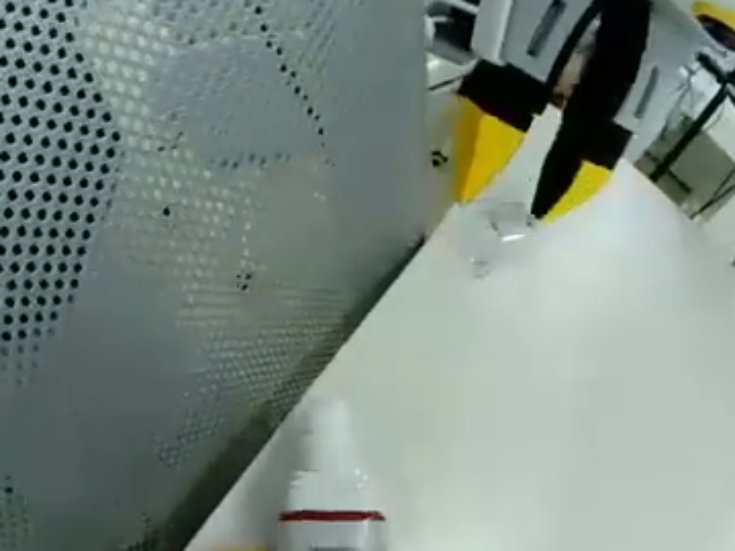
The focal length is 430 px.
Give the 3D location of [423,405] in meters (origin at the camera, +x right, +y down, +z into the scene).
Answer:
(0.021, 0.046, 0.150)

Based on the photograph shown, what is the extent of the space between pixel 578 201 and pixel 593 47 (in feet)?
0.246

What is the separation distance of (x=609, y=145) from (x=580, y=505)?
155 millimetres

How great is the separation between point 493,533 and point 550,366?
0.262 ft

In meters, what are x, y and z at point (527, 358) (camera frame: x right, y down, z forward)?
(0.070, 0.033, 0.176)

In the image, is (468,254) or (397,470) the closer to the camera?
(397,470)

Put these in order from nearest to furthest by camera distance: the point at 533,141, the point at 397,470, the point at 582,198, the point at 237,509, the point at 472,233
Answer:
the point at 237,509 < the point at 397,470 < the point at 582,198 < the point at 472,233 < the point at 533,141

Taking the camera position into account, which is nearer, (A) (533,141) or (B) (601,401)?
(B) (601,401)

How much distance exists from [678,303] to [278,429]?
0.277 metres

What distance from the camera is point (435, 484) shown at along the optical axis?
0.133 m

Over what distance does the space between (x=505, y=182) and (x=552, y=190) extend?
62 mm

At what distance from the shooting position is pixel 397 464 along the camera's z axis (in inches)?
5.28

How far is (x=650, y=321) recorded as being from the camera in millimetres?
222

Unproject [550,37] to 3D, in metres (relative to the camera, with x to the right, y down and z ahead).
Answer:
(0.068, -0.092, 0.133)

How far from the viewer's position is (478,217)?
0.223 metres

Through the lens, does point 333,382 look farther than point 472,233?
No

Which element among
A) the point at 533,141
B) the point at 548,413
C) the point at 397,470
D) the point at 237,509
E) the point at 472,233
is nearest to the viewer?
the point at 237,509

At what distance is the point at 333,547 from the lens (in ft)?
0.295

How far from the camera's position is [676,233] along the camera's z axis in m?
0.308

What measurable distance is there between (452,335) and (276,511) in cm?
9.6

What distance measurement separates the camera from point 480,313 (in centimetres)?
18.3

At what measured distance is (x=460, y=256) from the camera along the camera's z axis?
20.1 centimetres

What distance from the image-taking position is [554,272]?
0.707 feet
